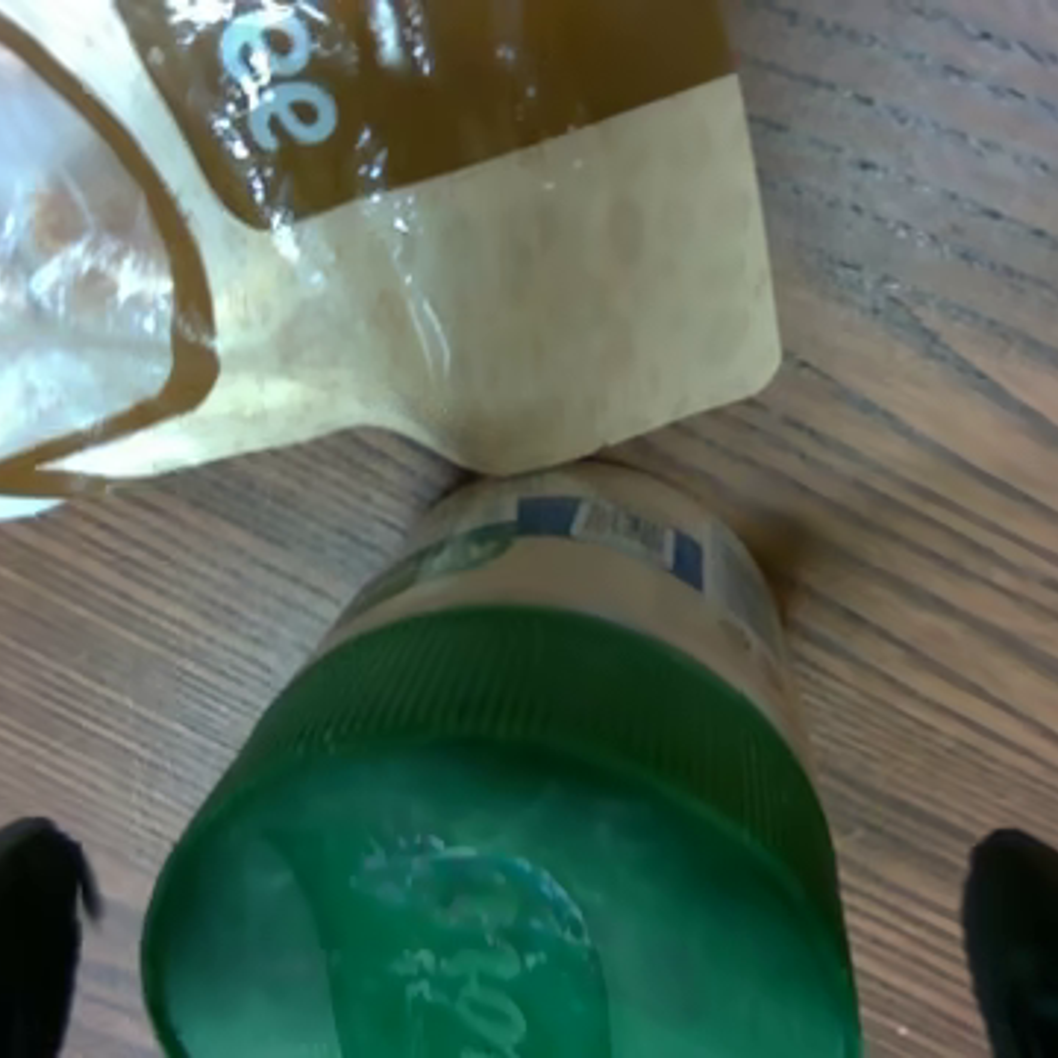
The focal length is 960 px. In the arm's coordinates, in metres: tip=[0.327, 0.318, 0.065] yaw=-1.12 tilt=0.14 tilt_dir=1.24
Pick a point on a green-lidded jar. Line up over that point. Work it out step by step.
Green-lidded jar: at (504, 856)
Going straight down, the gripper lands at: (542, 875)
Error right in the picture ≈ -0.002 m
Error up in the picture ≈ 0.013 m
Picture right, in the arm's axes = (cos(yaw), sin(yaw)) = (cos(-1.12), sin(-1.12)) = (0.436, -0.900)
Picture up, in the arm's axes = (-sin(yaw), cos(yaw)) = (0.900, 0.436)
Move = error right * picture right + error up * picture up = -0.002 * (0.436, -0.900) + 0.013 * (0.900, 0.436) = (0.011, 0.007) m
Target = tip + move = (0.327, 0.318) + (0.011, 0.007) = (0.338, 0.325) m
Distance to move = sqrt(0.011^2 + 0.007^2) = 0.013 m
Lined up to begin with (within 0.02 m)? 0.013 < 0.02, so yes
